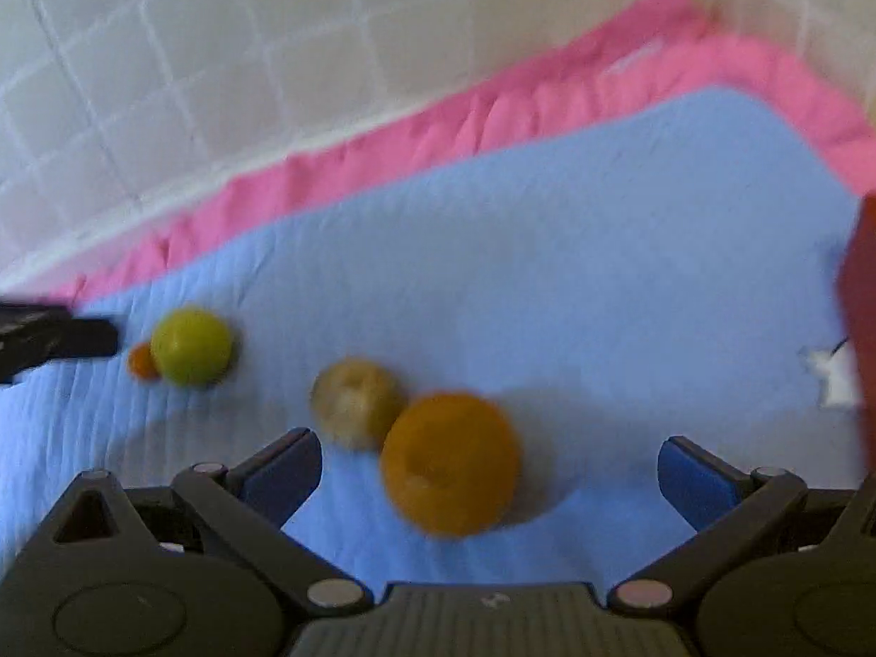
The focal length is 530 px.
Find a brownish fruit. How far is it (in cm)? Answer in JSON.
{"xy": [356, 401], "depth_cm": 21.4}
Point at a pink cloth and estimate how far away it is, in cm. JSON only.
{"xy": [490, 113], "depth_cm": 37.0}
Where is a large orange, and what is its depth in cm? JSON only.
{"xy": [448, 463], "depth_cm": 17.5}
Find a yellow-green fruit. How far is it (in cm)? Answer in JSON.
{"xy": [192, 346], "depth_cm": 25.3}
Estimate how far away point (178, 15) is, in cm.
28.2
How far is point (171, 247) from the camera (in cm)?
35.1
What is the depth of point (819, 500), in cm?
7.5
